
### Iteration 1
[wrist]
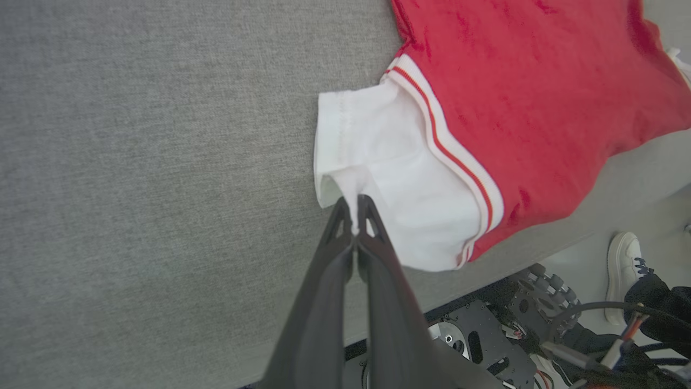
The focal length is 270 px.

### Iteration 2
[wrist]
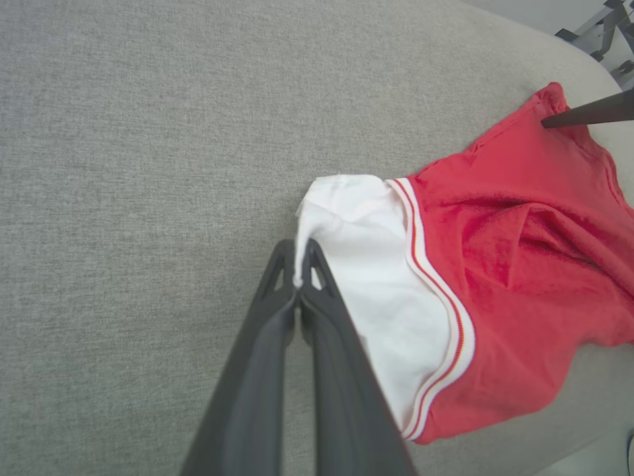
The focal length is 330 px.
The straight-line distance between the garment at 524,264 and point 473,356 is 121mm.
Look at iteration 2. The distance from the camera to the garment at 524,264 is 249mm.
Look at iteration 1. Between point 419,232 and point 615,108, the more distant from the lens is point 615,108.
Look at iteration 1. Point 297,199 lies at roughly 147mm from the camera.
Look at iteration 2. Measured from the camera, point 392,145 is 234mm away.
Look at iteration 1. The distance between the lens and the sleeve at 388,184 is 148mm.
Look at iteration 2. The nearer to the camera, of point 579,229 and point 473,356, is point 473,356.
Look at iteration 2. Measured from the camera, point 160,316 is 145mm away.
